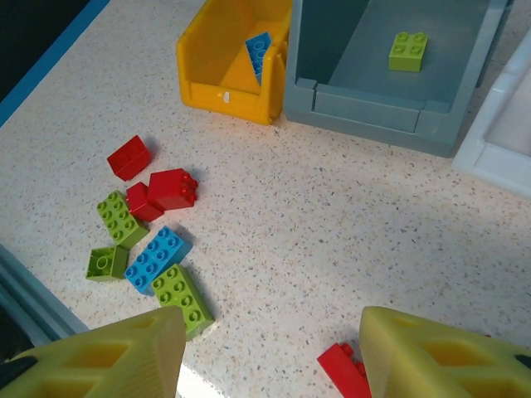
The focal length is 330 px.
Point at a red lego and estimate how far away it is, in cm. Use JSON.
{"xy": [131, 157], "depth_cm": 38.1}
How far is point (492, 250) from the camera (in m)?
0.25
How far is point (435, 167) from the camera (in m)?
0.29
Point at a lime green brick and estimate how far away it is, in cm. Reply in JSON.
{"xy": [174, 288], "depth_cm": 29.7}
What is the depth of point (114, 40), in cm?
53.3
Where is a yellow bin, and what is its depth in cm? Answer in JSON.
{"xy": [233, 21], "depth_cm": 39.9}
